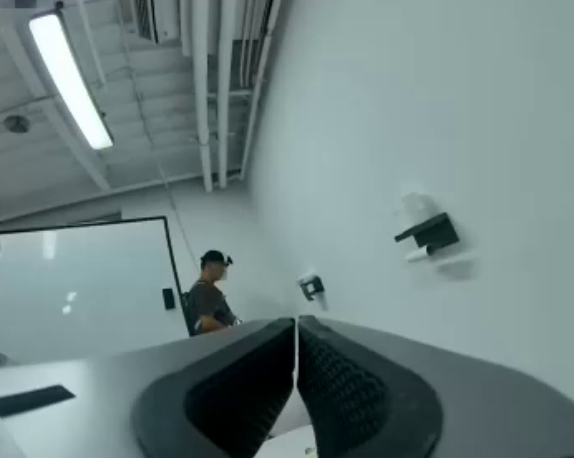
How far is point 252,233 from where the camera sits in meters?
2.790

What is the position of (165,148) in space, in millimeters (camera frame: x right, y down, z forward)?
(-1324, -835, 2465)

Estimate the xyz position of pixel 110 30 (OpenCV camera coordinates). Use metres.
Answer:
(-1.259, -1.318, 1.206)

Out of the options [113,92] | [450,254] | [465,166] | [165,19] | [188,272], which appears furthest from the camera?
[188,272]

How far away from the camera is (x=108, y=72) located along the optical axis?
147.4 cm

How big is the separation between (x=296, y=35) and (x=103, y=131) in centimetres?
159.7

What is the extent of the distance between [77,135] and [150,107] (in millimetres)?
727

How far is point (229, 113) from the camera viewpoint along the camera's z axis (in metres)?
2.266

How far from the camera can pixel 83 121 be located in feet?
4.774

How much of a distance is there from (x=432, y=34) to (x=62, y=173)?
3277 mm

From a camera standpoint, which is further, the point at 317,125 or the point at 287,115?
the point at 287,115

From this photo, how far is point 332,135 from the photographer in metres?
1.123

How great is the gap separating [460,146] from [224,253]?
2412 mm

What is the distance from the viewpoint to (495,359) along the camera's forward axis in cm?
60.6

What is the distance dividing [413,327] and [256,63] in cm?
185.0

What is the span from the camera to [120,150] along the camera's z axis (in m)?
2.253

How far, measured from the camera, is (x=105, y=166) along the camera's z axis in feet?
7.723

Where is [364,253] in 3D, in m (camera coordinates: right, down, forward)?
(0.356, 0.117, 1.141)

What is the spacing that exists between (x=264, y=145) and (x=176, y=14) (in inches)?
47.74

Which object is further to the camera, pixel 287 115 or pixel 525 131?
pixel 287 115

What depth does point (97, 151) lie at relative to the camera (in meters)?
2.151

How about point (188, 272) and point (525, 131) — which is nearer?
point (525, 131)

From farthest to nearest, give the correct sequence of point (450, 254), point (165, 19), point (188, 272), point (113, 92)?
1. point (188, 272)
2. point (113, 92)
3. point (165, 19)
4. point (450, 254)
